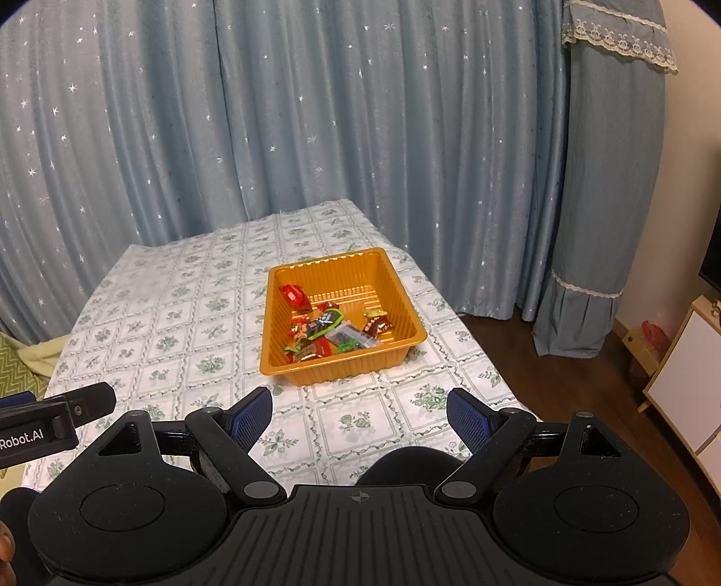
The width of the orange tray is 21cm.
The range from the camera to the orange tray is 63cm.
